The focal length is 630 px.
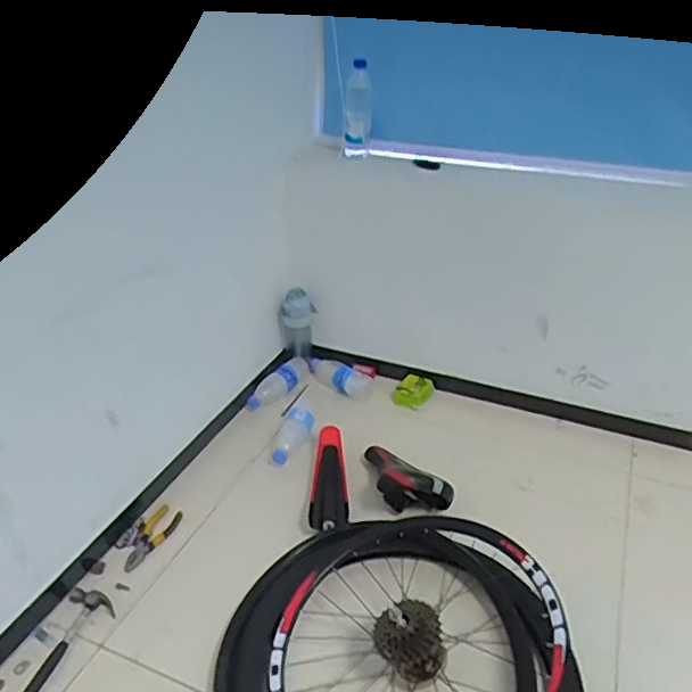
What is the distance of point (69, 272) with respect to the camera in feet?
3.31

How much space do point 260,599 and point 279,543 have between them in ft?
0.41

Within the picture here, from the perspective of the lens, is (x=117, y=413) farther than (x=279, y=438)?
No

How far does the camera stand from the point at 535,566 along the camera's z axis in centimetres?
101.5

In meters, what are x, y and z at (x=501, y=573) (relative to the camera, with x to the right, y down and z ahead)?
(0.274, 0.400, 1.116)

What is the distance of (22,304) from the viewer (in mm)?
940

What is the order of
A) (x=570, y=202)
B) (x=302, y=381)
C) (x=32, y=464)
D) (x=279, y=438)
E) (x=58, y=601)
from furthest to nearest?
1. (x=302, y=381)
2. (x=279, y=438)
3. (x=570, y=202)
4. (x=58, y=601)
5. (x=32, y=464)

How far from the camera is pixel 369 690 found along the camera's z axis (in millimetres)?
969

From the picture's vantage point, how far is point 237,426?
150.9 centimetres

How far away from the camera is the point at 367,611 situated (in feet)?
3.42

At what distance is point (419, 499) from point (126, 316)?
67.6 centimetres

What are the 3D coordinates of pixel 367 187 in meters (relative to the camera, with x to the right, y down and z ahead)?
(0.053, -0.397, 1.583)

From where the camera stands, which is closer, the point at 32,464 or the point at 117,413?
the point at 32,464

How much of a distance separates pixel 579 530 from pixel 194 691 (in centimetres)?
77.8

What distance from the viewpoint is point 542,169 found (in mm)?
1124

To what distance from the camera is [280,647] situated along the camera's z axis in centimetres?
103.2

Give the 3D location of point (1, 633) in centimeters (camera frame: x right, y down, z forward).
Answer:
(-55.0, 45.9, 101.1)

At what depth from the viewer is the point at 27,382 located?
957mm

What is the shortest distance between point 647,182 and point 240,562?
1.01 m

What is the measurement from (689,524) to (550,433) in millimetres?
370

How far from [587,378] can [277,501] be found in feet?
2.55

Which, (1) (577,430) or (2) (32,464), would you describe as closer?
(2) (32,464)

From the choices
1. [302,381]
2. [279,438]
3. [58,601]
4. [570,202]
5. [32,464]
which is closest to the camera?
[32,464]
